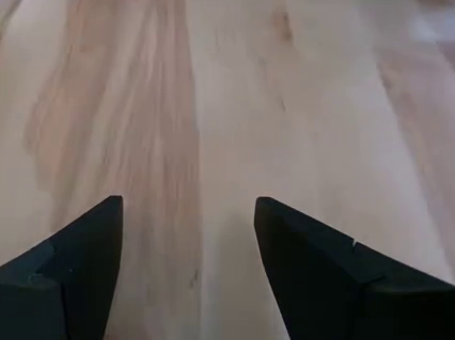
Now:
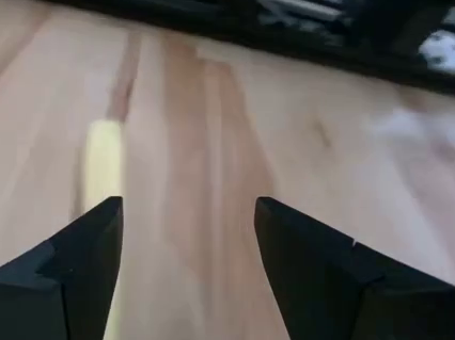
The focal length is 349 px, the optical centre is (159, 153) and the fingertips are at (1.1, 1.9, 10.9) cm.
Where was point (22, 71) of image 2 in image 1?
out of view
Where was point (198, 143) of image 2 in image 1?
[102, 38]
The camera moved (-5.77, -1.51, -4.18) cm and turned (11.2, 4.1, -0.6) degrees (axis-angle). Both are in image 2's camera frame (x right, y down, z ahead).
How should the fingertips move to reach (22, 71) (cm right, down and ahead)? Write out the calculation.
Match in image 1: out of view, so can't triangulate
Depth ≈ 21.2 cm
Right of the camera = (x − centre x) × depth ÷ focal length = (22 − 159) × 21.2 ÷ 349 = -8.3 cm
Down from the camera = (y − centre y) × depth ÷ focal length = (71 − 153) × 21.2 ÷ 349 = -5.0 cm
From the fingertips = (right, down, depth) − fingertips = (-8.3, -5.0, 21.2) − (1.1, 1.9, 10.9) = (-9.4, -6.9, 10.3) cm
Would closing now pinch that exact spot? no
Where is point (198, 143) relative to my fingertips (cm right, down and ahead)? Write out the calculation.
Match in image 1: (102, 38)
Lens distortion: small
With the camera's turn undone = (102, 38) rotated by (-11.2, -4.1, 0.6) degrees = (80, 108)
Shift in x = 80 − 198 = -118 px
Pixels from centre = 80 − 159 = -79 px
Depth = (focal length × move right − pixels from centre × move ahead) ÷ shift = (349 × (-5.77) − (-79) × (-4.18)) ÷ (-118) = (-2013.73 − 330.22) ÷ (-118) = -2343.95 ÷ (-118) = 19.9 cm
Right of the camera = (x − centre x) × depth ÷ focal length = (198 − 159) × 19.9 ÷ 349 = 2.2 cm
Down from the camera = (y − centre y) × depth ÷ focal length = (143 − 153) × 19.9 ÷ 349 = -0.6 cm
From the fingertips = (right, down, depth) − fingertips = (2.2, -0.6, 19.9) − (1.1, 1.9, 10.9) = (1.1, -2.5, 9.0) cm
Would closing now pinch that exact spot? no
